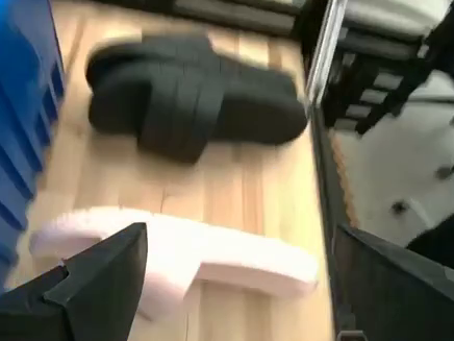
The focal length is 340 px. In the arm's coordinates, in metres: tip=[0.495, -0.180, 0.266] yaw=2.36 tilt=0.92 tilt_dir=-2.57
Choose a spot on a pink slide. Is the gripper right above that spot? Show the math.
Pink slide: pixel (198, 251)
Going straight down, the gripper lands at: (154, 328)
Offset right in the picture: about 0.018 m
Offset up in the picture: about 0.043 m
Picture right, in the arm's axes = (cos(yaw), sin(yaw)) = (cos(2.36), sin(2.36)) = (-0.710, 0.704)
Picture up, in the arm's axes = (-sin(yaw), cos(yaw)) = (-0.704, -0.710)
Move = offset right * picture right + offset up * picture up = 0.018 * (-0.710, 0.704) + 0.043 * (-0.704, -0.710) = (-0.043, -0.018) m
New position = tip + move = (0.495, -0.180) + (-0.043, -0.018) = (0.452, -0.198) m
Distance to move = sqrt((-0.043)^2 + (-0.018)^2) = 0.047 m
Lined up (within 0.02 m)? 0.047 >= 0.02, so no
